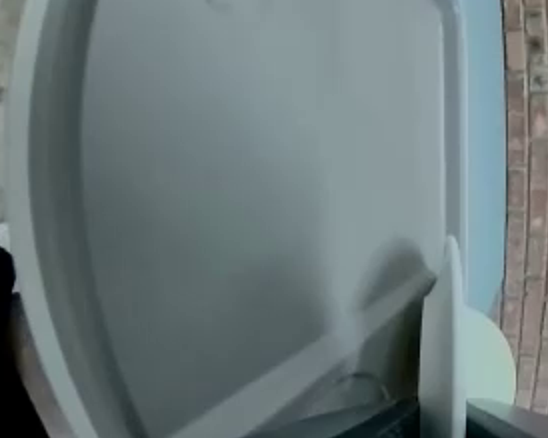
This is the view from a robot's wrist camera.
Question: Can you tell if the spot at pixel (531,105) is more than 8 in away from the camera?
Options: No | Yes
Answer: Yes

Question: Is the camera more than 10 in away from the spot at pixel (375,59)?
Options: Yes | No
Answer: No

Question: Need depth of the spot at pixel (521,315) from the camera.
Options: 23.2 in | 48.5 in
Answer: 23.2 in

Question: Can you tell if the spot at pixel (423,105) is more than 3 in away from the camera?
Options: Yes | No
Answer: Yes

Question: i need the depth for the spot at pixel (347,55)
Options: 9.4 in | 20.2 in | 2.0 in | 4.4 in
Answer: 4.4 in

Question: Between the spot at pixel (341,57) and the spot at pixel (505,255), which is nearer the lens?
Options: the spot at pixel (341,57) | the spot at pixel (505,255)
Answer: the spot at pixel (341,57)

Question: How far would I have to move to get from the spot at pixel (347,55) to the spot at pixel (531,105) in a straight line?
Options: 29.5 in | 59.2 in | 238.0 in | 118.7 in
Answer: 29.5 in

